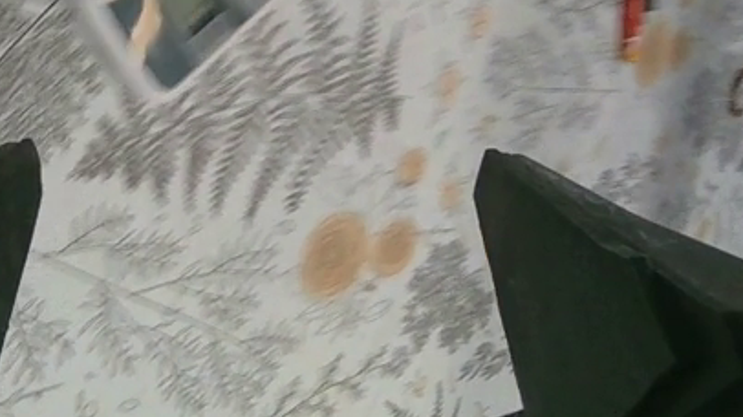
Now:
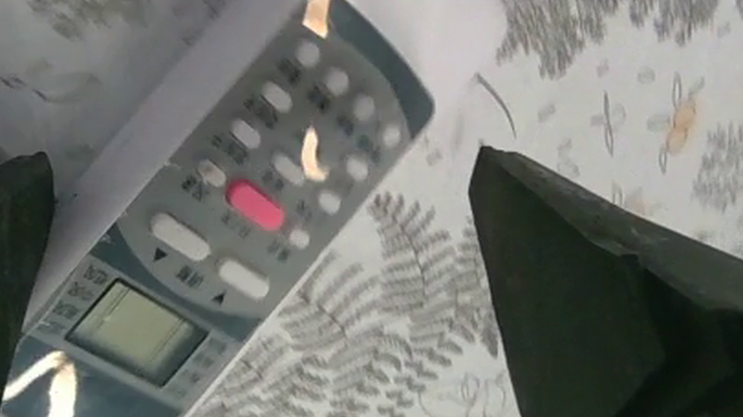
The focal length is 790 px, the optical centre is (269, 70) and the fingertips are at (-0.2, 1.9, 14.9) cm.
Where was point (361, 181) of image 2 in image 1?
out of view
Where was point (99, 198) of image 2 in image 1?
out of view
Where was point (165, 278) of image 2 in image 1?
out of view
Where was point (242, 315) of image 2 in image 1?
[240, 7]
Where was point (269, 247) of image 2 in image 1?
out of view
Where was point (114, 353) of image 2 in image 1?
[169, 2]
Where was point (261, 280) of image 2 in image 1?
out of view
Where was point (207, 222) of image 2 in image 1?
out of view
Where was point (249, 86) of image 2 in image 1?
out of view
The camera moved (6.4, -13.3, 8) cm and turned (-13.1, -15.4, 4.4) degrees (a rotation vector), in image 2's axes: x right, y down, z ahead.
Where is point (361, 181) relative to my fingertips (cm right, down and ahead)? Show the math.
In image 1: out of view, so can't triangulate
Depth by eye ≈ 16.6 cm
Right of the camera = (x - centre x) · depth / focal length = (361 - 269) · 16.6 / 790 = 1.9 cm
Down from the camera = (y - centre y) · depth / focal length = (181 - 70) · 16.6 / 790 = 2.3 cm
Offset = (right, down, depth) - fingertips = (1.9, 2.3, 16.6) - (-0.2, 1.9, 14.9) = (2.1, 0.4, 1.7) cm
Between the fingers? maybe
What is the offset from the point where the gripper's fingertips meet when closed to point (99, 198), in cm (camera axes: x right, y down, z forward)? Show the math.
In image 1: out of view, so can't triangulate
Depth by eye ≈ 14.8 cm
Right of the camera = (x - centre x) · depth / focal length = (99 - 269) · 14.8 / 790 = -3.2 cm
Down from the camera = (y - centre y) · depth / focal length = (198 - 70) · 14.8 / 790 = 2.4 cm
Offset = (right, down, depth) - fingertips = (-3.2, 2.4, 14.8) - (-0.2, 1.9, 14.9) = (-3.0, 0.5, -0.1) cm
Between the fingers? maybe
